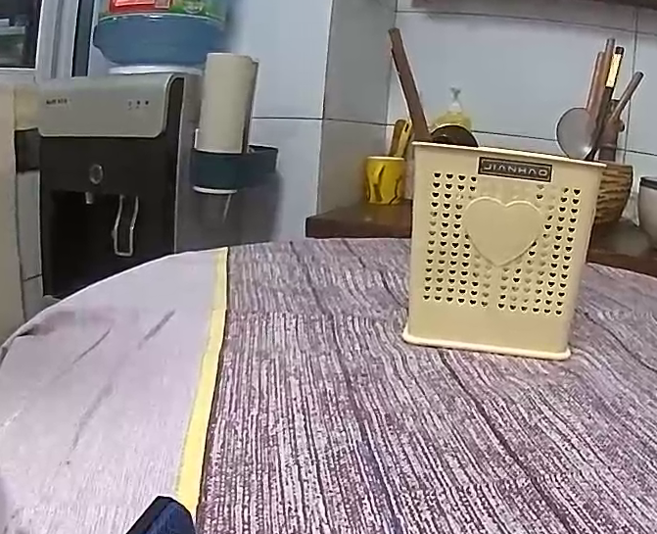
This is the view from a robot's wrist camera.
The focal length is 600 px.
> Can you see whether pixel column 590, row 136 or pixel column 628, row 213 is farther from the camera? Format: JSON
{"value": "pixel column 628, row 213"}
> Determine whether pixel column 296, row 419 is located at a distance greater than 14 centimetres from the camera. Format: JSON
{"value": true}
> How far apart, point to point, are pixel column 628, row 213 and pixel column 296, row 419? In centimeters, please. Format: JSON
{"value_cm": 109.2}
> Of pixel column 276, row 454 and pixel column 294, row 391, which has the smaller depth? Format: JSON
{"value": "pixel column 276, row 454"}
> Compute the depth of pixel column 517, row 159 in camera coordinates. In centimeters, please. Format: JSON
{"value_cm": 41.0}
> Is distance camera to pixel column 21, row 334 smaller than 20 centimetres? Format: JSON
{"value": false}
